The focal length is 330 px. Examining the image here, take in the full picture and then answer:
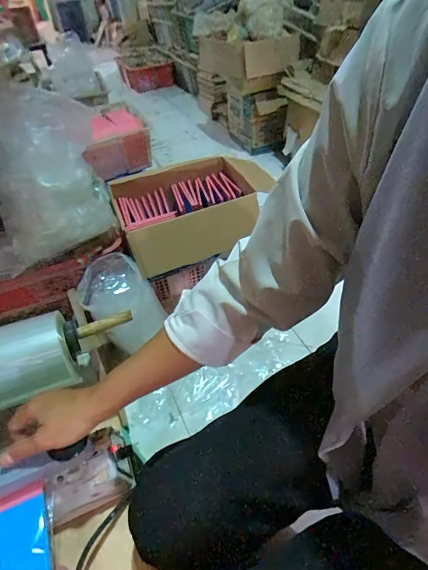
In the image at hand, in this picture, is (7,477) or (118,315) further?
(118,315)

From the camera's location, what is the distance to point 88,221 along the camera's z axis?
75.9 centimetres

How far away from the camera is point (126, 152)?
1.34 m

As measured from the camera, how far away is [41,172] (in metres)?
0.69

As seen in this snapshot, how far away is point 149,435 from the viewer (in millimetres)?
817

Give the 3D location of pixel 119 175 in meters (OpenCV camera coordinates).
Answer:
(-0.397, -0.461, 1.390)

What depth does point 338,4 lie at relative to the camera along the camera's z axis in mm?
1199

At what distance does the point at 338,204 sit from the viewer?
24.9 centimetres

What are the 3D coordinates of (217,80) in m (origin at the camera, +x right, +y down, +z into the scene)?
(0.025, -1.367, 2.204)

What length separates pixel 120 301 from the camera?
78.2 cm

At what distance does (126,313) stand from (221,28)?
5.563ft

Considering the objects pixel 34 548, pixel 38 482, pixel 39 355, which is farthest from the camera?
pixel 39 355

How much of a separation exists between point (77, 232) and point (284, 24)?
1464 mm

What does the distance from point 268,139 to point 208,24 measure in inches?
24.09

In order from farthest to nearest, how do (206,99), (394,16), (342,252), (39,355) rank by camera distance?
(206,99) → (39,355) → (342,252) → (394,16)

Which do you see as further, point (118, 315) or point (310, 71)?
point (310, 71)

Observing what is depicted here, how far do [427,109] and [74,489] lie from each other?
50.8cm

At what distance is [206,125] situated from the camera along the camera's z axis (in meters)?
2.15

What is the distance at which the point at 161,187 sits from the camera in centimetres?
102.5

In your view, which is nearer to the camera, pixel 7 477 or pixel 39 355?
pixel 7 477

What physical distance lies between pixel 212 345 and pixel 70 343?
50.1 cm

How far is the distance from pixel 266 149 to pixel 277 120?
0.515ft

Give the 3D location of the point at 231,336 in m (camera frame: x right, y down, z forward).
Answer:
(0.020, 0.058, 0.369)
